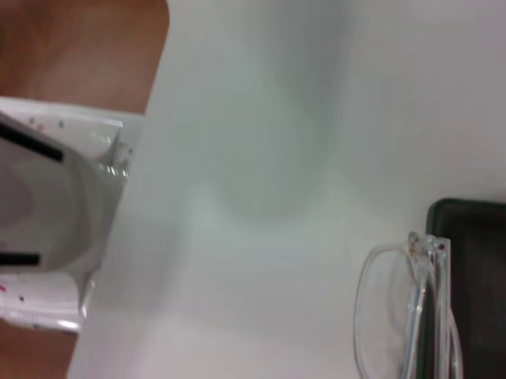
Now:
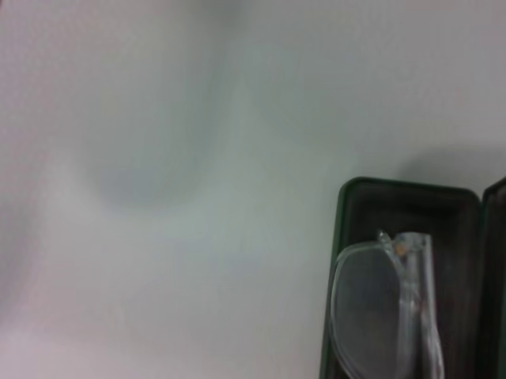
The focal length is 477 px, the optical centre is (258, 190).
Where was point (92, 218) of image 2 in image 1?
[223, 229]
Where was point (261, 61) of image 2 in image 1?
[354, 101]
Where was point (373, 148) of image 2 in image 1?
[453, 168]
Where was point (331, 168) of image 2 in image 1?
[417, 186]
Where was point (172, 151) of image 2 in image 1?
[284, 175]
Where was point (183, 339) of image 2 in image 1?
[297, 328]
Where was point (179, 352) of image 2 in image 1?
[294, 338]
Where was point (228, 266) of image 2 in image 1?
[332, 268]
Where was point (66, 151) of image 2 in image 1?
[203, 177]
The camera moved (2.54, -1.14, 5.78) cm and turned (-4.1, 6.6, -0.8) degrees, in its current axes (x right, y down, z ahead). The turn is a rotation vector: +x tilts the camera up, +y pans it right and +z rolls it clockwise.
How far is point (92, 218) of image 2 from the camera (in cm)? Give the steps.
Same point in image 1: (223, 229)
Lens distortion: small
Corrected for the turn = (223, 229) rotated by (4.1, -6.6, 0.8) degrees = (167, 194)
Parallax in x = 167 − 92 = 75 px
Pixels from centre = 167 − 258 = -91 px
Depth = (focal length × move right − pixels from centre × move ahead) / parallax = (477 × 2.54 − (-91) × 5.78) / 75 = (1211.58 − (-525.98)) / 75 = 1737.56 / 75 = 23.2 cm
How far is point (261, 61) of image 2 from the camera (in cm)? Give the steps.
Same point in image 1: (354, 101)
Lens distortion: small
Corrected for the turn = (354, 101) rotated by (4.1, -6.6, 0.8) degrees = (300, 68)
Parallax in x = 300 − 261 = 39 px
Pixels from centre = 300 − 258 = 42 px
Depth = (focal length × move right − pixels from centre × move ahead) / parallax = (477 × 2.54 − 42 × 5.78) / 39 = (1211.58 − 242.76) / 39 = 968.82 / 39 = 24.8 cm
